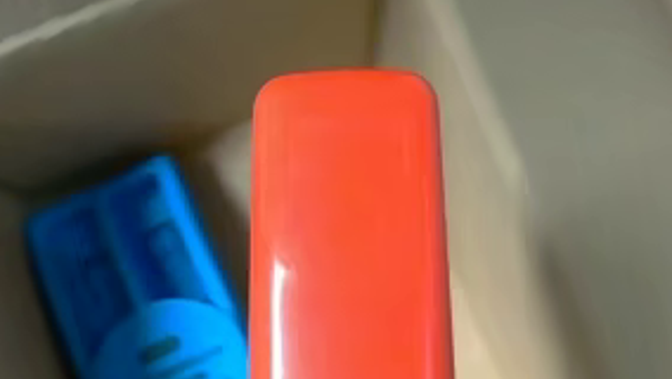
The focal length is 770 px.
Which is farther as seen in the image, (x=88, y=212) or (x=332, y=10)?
(x=88, y=212)

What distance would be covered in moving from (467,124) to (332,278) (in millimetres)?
120

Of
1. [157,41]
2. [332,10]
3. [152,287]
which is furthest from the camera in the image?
[152,287]

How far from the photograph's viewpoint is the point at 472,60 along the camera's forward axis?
0.593 ft

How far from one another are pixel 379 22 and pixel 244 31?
1.81 inches

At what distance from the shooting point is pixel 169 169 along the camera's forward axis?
0.25 meters

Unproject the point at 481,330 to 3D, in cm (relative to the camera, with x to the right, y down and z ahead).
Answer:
(4.8, 4.7, 25.1)

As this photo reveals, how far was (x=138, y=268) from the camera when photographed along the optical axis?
24.6 cm

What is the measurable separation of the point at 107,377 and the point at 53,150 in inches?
2.77

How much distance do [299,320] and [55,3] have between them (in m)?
0.25

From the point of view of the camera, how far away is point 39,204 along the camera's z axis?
0.26m

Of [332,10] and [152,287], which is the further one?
[152,287]

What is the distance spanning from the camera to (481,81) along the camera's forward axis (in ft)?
0.59

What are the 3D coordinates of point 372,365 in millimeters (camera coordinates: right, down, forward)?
(4, 18, 76)

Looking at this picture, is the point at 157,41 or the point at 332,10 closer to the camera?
the point at 157,41

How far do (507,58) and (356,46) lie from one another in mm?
75

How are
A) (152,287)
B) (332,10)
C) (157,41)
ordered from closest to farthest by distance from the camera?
(157,41) < (332,10) < (152,287)

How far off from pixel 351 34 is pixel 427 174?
0.17 m

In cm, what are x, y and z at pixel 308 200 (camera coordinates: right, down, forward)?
(-0.3, 0.1, 8.1)

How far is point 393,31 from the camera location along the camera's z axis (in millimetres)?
226

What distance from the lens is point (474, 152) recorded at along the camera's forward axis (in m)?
0.19

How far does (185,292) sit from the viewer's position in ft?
0.79

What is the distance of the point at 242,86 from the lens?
244 mm
